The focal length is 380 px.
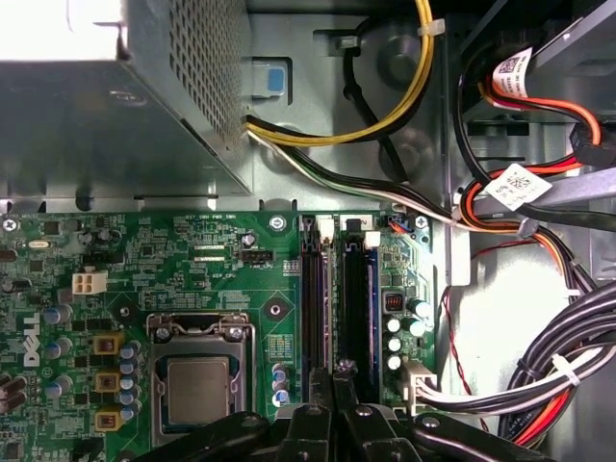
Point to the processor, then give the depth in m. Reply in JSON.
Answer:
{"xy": [197, 389], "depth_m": 0.184}

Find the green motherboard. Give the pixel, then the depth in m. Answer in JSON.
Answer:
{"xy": [145, 260], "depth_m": 0.191}

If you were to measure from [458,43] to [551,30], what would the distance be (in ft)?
0.265

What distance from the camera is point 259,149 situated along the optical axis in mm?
204

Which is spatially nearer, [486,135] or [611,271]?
[611,271]

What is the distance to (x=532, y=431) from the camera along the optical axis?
14.3 centimetres

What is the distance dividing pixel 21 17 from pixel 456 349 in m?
0.216

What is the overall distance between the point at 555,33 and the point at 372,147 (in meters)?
0.094

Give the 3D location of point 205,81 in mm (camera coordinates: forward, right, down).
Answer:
(99, -26, -40)

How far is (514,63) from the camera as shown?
0.138 metres

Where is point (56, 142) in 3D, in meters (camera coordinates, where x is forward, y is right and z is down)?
(0.092, -0.061, -0.023)

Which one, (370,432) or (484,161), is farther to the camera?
(484,161)

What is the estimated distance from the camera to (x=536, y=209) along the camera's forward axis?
129 mm

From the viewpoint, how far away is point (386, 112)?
20.6 cm

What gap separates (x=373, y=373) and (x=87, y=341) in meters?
0.142

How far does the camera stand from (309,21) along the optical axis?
20.7 cm

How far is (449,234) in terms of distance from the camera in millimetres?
201

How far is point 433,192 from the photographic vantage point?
0.205 meters

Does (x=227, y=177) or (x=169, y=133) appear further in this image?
(x=227, y=177)
